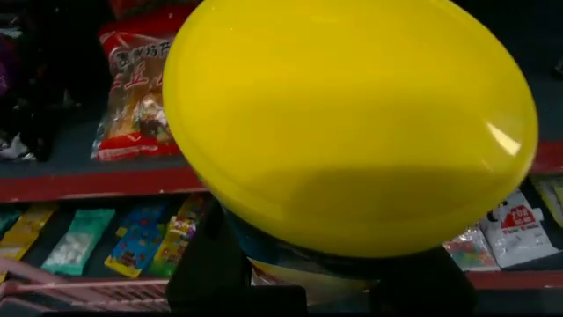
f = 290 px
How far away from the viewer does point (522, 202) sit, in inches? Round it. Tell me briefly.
Point (522, 202) appears at a camera distance of 28 inches.
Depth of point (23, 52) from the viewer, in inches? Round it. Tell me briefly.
The camera sees point (23, 52) at a depth of 19 inches.
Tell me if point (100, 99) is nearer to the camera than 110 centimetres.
yes
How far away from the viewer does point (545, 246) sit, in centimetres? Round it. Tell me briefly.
In camera coordinates, point (545, 246) has a depth of 66 centimetres.
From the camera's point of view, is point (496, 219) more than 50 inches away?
no
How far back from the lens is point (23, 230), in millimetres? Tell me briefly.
In camera coordinates, point (23, 230) has a depth of 902 millimetres.
